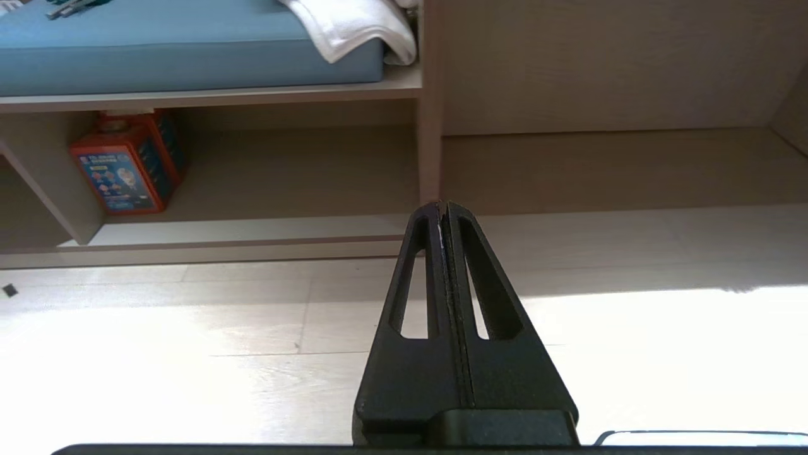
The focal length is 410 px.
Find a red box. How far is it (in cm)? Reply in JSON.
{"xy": [116, 155], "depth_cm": 90.4}
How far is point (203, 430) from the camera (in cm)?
71.7
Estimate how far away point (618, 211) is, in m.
1.10
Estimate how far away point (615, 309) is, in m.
0.88
